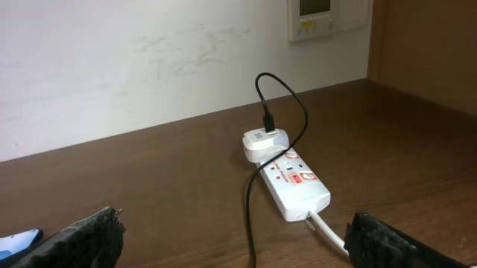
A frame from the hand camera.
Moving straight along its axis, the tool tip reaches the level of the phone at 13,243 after 16 centimetres.
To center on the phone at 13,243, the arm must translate left.
